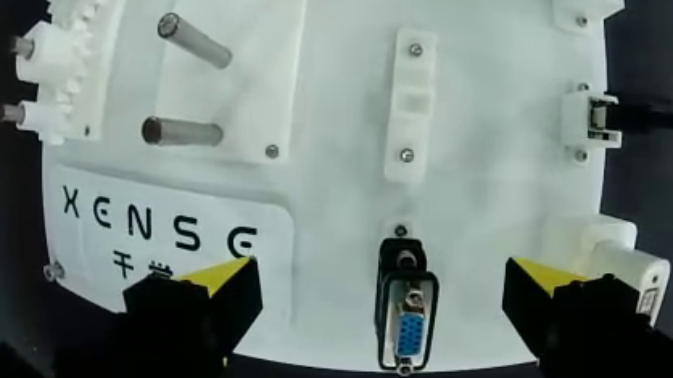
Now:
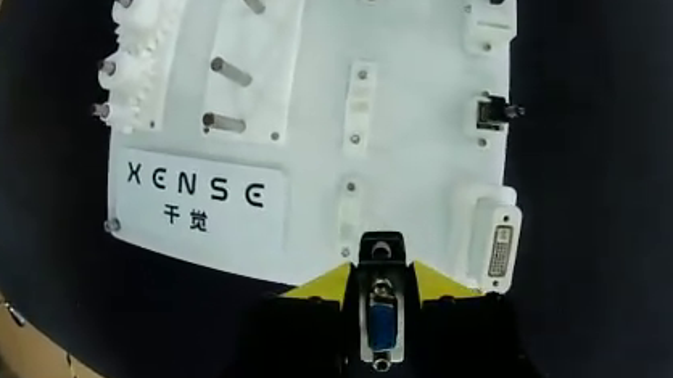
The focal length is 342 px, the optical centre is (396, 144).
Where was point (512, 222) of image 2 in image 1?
[660, 283]
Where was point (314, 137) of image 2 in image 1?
[337, 152]
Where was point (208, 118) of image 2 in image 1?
[152, 124]
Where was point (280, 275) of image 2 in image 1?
[286, 355]
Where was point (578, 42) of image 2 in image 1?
[663, 28]
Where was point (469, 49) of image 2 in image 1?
[560, 22]
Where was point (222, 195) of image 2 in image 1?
[193, 243]
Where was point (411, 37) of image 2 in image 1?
[483, 0]
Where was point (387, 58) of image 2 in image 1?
[450, 28]
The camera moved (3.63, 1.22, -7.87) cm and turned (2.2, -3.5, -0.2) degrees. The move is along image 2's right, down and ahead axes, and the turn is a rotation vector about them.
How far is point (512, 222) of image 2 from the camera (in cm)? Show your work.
Same point in image 1: (660, 283)
Lens distortion: too large to triangulate
Depth by eye ~ 15.2 cm
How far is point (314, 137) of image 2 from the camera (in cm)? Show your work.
Same point in image 1: (337, 152)
Lens distortion: small
With the camera's turn undone = (337, 152) rotated by (-2.2, 3.5, 0.2) degrees = (358, 165)
Shift in x = 358 - 314 = 44 px
Pixels from centre = 358 - 396 = -38 px
Depth = (focal length * move right - pixels from centre * move ahead) / shift = (342 * 3.63 - (-38) * (-7.87)) / 44 = (1241.46 - 299.06) / 44 = 942.4 / 44 = 21.4 cm
